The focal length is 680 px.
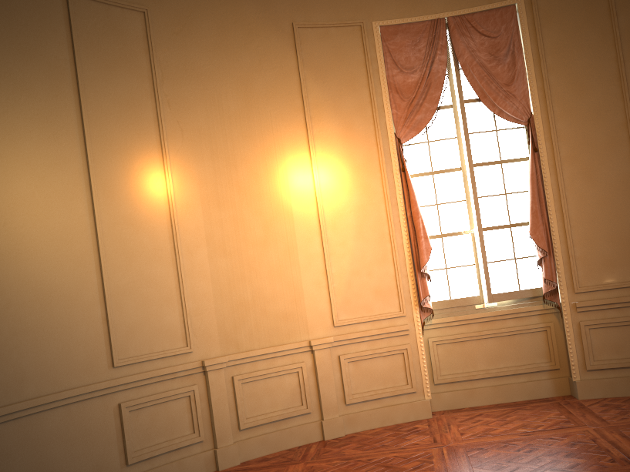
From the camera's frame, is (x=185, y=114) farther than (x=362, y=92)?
No

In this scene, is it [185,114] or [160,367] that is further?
[185,114]

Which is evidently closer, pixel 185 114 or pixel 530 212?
pixel 185 114

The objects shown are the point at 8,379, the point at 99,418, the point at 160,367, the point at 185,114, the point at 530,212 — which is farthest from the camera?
the point at 530,212

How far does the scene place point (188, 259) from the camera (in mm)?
5611

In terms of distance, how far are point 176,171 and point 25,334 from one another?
1824 mm

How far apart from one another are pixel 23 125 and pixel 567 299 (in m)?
4.69

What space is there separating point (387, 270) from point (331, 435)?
157 centimetres

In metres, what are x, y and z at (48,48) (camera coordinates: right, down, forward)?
(-1.88, -1.33, 5.00)

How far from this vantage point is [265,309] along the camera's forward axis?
234 inches

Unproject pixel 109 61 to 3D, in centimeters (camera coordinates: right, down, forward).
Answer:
(-157, -134, 540)

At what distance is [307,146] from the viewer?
6287mm

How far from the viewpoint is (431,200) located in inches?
261

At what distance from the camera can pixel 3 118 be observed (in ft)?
15.1

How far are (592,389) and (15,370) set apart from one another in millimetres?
4718

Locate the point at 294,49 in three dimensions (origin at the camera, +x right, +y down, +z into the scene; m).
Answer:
(-0.18, -1.71, 6.36)

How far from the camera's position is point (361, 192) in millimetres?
6368

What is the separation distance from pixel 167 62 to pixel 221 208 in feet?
4.16

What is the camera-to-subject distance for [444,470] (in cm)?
450

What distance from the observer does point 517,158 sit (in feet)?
21.4

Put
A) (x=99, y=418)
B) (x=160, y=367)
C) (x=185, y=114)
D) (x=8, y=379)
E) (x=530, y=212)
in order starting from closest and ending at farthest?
(x=8, y=379), (x=99, y=418), (x=160, y=367), (x=185, y=114), (x=530, y=212)

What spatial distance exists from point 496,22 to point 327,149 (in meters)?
2.02

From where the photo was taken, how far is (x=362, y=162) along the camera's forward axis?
21.0 feet
